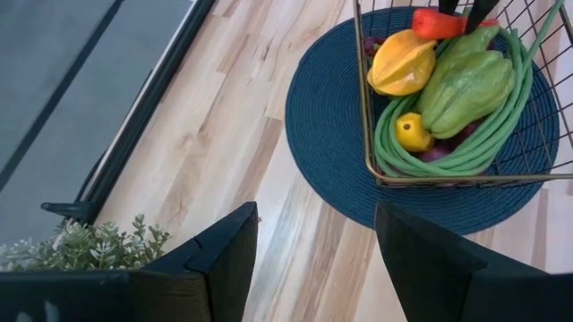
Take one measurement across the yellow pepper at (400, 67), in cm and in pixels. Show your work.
Actual size ~ 7.9 cm
Opposite edges: (388, 95), (416, 33)
Size in pixels = sqrt((416 - 388)**2 + (95 - 33)**2) = 68 px
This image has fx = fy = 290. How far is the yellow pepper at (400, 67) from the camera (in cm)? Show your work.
Distance = focal length * actual size / size in pixels = 290 * 7.9 / 68 = 33.7 cm
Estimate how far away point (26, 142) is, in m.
1.61
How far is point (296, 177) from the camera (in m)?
0.42
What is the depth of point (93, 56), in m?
1.75
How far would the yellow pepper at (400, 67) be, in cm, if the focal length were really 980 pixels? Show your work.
Distance = focal length * actual size / size in pixels = 980 * 7.9 / 68 = 113.9 cm
